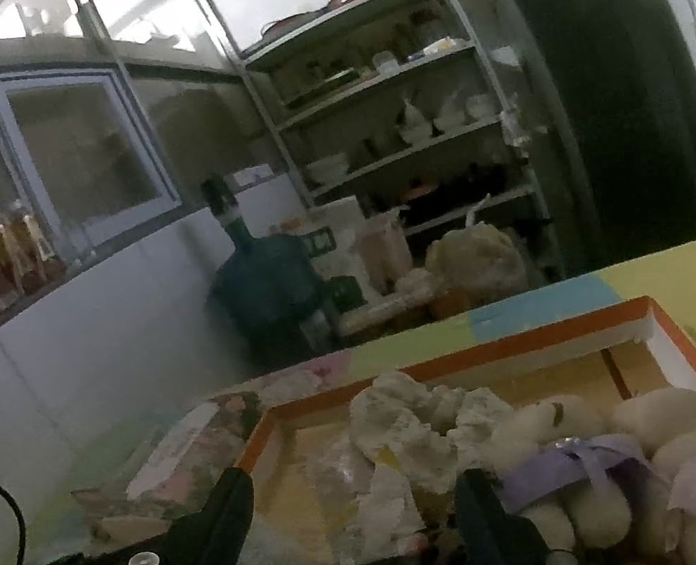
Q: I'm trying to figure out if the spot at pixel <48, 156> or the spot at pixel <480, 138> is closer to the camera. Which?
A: That's the spot at pixel <48, 156>.
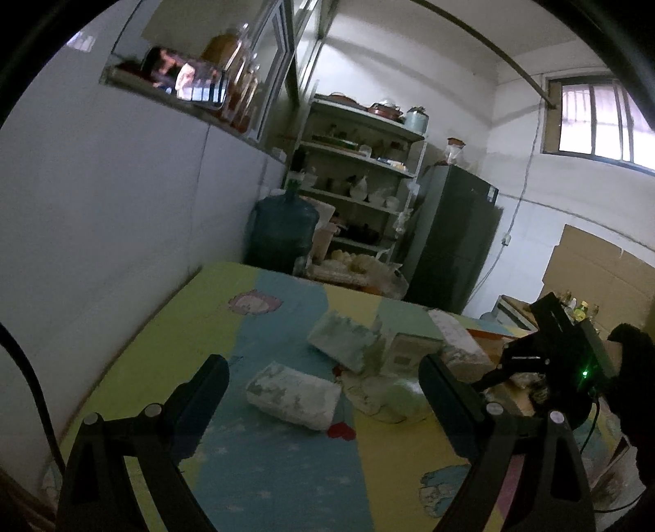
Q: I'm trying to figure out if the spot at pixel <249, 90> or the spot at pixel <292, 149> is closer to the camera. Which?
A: That's the spot at pixel <249, 90>.
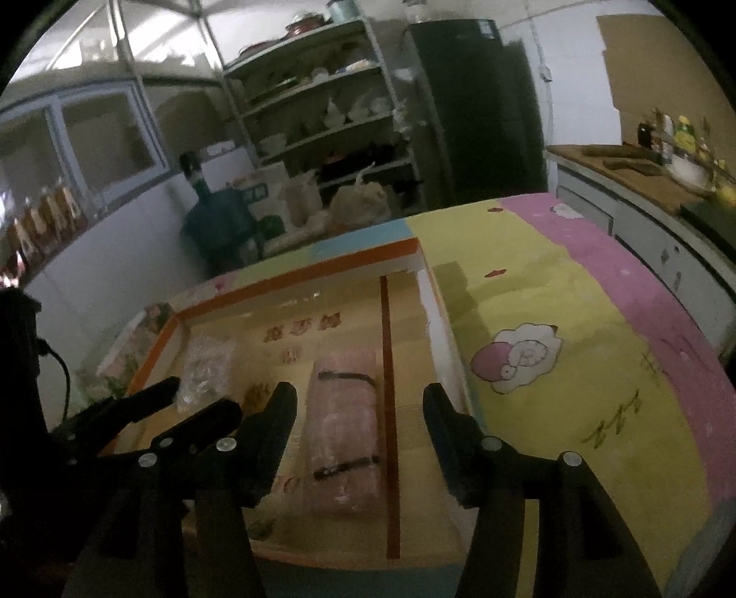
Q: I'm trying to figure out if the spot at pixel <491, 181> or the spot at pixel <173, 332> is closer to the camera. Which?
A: That's the spot at pixel <173, 332>.
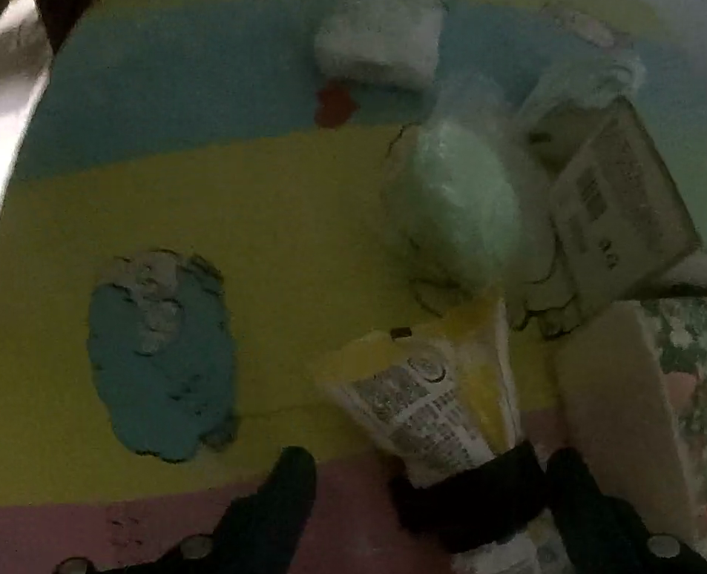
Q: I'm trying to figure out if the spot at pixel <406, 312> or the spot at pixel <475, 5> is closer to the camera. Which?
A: That's the spot at pixel <406, 312>.
